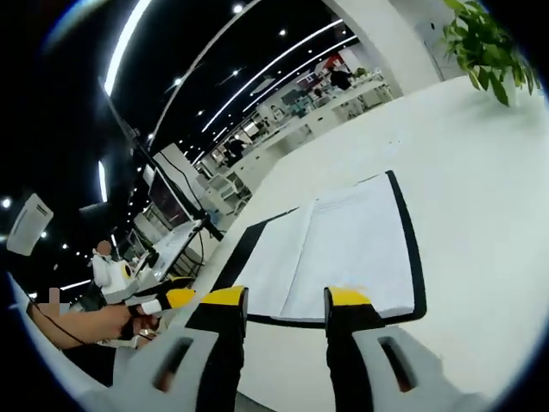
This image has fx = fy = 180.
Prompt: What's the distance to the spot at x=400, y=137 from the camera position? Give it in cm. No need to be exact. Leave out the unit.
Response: 42

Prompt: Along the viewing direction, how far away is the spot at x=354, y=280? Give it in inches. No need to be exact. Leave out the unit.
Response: 8

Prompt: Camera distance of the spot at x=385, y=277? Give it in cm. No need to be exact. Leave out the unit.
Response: 18

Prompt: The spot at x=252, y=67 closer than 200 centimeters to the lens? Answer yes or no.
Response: No.

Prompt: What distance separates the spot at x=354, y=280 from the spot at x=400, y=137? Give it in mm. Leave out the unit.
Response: 453

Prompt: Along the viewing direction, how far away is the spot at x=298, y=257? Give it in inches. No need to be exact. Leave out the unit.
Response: 13

